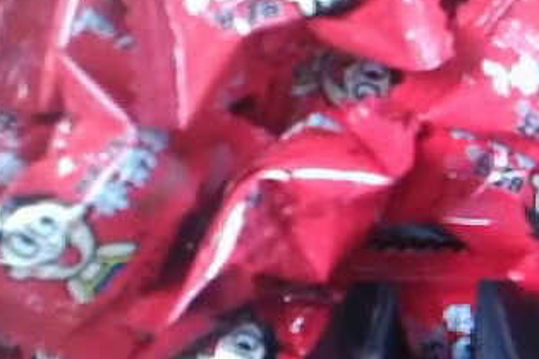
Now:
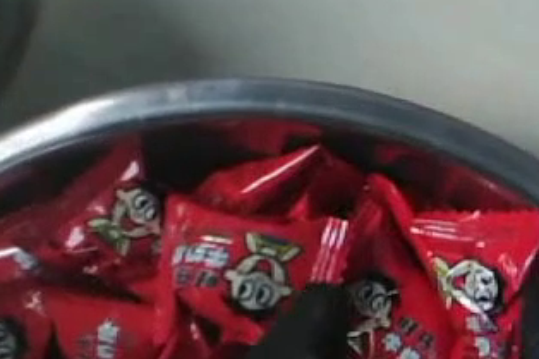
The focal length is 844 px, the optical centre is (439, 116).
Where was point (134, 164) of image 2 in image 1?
out of view
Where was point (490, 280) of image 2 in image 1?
out of view
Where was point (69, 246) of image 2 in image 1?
out of view
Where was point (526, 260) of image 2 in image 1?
out of view
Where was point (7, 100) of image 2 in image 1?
out of view
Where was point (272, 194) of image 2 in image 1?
out of view
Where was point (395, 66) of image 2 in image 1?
out of view
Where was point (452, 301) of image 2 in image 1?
out of view
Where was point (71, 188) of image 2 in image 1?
out of view
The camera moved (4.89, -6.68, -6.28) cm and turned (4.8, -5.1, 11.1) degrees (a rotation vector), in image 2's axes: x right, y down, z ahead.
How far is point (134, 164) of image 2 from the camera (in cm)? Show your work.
Match in image 1: out of view, so can't triangulate
Depth ≈ 18.4 cm
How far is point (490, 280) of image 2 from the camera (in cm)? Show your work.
Match in image 1: out of view, so can't triangulate
Depth ≈ 16.9 cm
